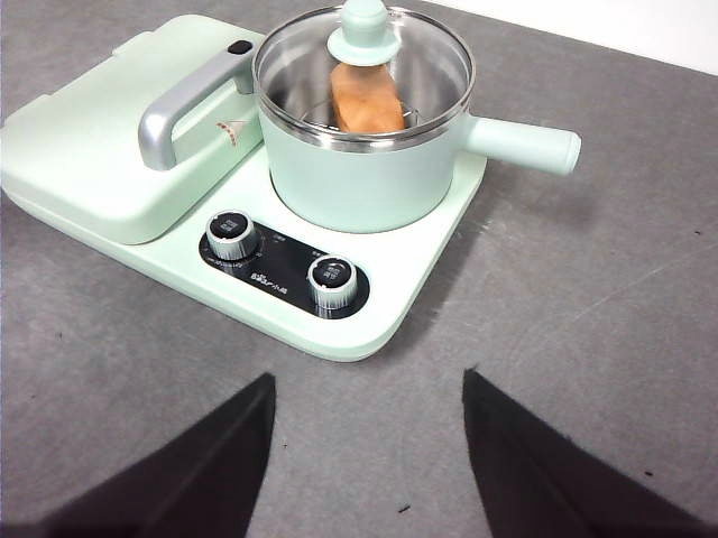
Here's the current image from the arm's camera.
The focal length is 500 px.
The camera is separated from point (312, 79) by 40 cm.
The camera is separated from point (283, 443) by 34 cm.
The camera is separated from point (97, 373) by 37 cm.
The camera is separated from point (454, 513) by 32 cm.
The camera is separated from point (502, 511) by 10 cm.
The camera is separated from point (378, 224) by 38 cm.
